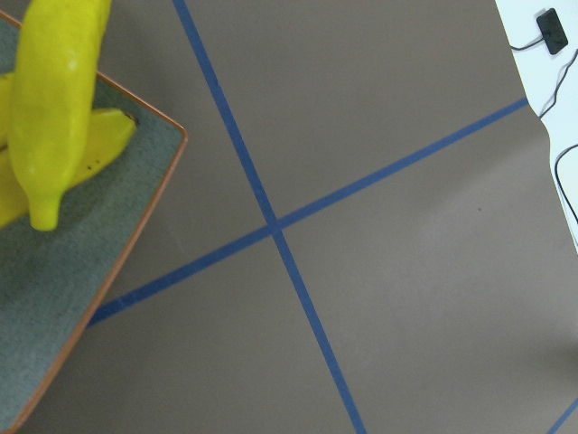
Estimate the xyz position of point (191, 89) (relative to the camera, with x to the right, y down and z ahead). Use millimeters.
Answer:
(-80, -106, 344)

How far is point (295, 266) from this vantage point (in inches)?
14.87

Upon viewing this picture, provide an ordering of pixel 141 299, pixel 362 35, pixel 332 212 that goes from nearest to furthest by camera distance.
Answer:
pixel 141 299, pixel 332 212, pixel 362 35

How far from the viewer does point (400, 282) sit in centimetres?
43.0

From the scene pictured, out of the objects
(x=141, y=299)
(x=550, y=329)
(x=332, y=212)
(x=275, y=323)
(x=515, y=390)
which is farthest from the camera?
(x=550, y=329)

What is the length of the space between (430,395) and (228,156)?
322mm

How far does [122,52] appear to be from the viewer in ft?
1.052

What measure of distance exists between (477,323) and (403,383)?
12.1 centimetres

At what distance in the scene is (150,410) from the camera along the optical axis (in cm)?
31.6

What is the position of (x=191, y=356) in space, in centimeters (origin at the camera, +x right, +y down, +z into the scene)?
(-7.8, 10.9, 33.2)

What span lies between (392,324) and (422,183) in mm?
152

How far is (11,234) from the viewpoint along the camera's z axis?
0.253 metres

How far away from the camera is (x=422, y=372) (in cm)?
43.6

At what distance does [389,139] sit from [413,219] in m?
0.087

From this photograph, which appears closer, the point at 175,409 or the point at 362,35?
the point at 175,409

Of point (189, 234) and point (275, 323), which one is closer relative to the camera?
point (189, 234)

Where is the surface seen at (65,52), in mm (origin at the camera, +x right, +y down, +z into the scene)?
(-113, -84, 211)

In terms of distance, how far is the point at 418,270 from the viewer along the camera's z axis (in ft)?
1.449

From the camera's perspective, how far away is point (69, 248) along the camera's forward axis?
0.848 feet

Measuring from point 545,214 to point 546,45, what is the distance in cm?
38.7

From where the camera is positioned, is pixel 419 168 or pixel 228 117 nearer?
pixel 228 117

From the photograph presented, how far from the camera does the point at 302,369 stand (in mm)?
375

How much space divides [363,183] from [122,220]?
23.7 cm
